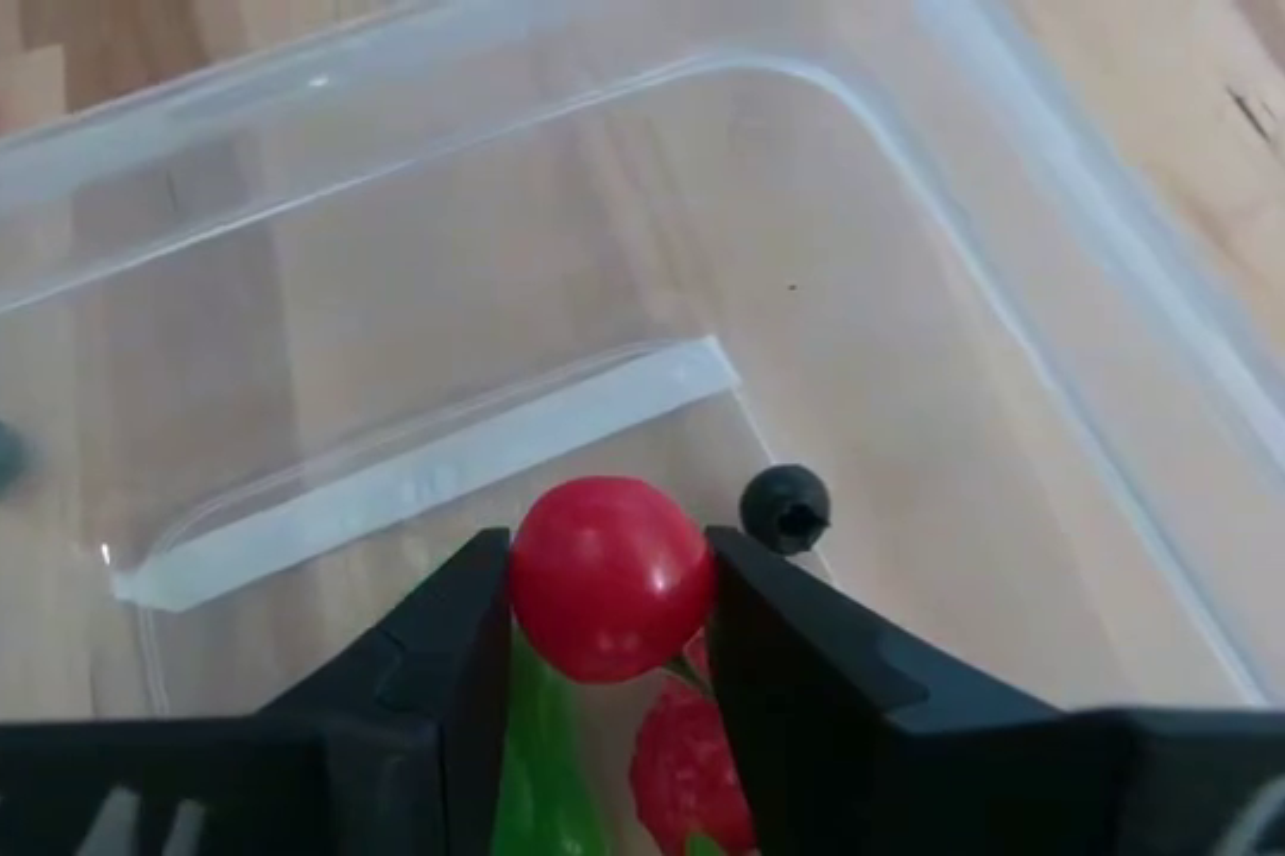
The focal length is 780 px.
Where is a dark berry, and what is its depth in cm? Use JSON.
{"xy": [786, 507], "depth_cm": 13.2}
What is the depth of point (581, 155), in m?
0.171
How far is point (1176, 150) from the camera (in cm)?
16.6
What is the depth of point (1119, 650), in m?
0.135
